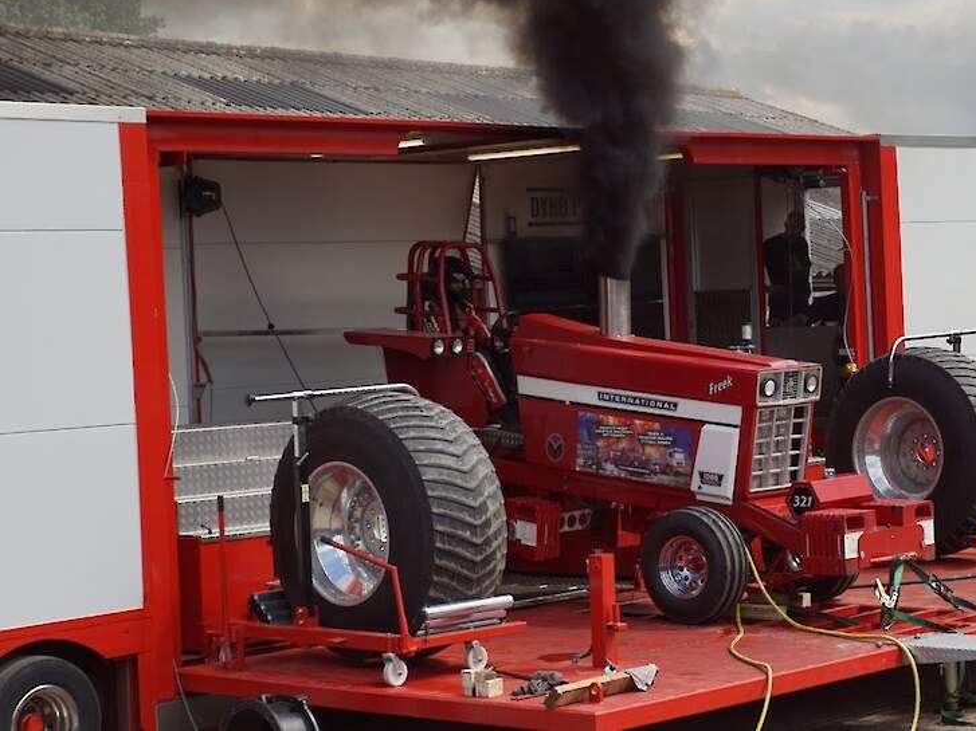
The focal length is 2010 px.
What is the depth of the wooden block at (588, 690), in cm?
768.0
